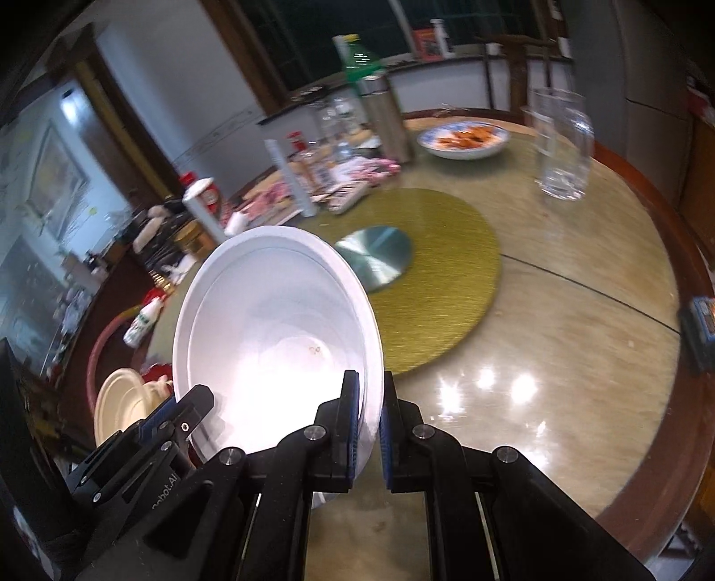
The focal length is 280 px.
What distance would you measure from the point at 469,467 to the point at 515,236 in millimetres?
341

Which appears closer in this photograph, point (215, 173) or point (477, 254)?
point (477, 254)

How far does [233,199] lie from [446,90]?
49.96 inches

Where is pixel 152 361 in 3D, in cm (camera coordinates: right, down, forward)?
(-43.6, 10.9, 43.5)

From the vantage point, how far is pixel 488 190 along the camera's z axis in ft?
1.295

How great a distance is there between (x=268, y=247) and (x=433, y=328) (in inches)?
7.17

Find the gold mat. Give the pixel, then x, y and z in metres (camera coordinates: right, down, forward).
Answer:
(443,286), at (0.086, -0.024, 0.296)

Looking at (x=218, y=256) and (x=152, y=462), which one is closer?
(x=152, y=462)

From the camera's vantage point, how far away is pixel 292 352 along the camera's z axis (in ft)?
0.571

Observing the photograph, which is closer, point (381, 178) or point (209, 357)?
point (209, 357)

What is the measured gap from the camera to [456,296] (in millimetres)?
283

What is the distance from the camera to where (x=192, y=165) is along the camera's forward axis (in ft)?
4.994

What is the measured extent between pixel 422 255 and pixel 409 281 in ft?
0.141

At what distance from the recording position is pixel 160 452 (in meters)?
0.084

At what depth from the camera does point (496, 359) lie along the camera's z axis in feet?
0.817

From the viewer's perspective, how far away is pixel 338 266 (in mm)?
115

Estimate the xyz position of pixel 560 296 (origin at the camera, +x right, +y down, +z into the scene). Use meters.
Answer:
(0.221, -0.013, 0.256)

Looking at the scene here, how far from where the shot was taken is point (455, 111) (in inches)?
25.79
